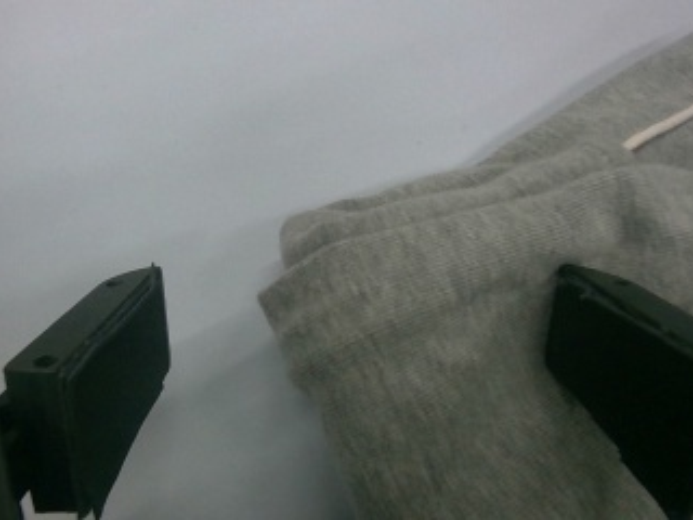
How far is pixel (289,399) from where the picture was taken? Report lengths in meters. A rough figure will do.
Close to 0.11 m.
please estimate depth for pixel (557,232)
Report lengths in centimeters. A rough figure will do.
I'd say 10 cm.
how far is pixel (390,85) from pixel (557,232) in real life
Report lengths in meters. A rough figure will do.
Somewhere around 0.09 m.
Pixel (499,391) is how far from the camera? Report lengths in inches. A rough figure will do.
It's about 4 in away.
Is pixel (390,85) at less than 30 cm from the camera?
Yes.
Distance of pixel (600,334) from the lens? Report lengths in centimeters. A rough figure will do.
Roughly 8 cm.
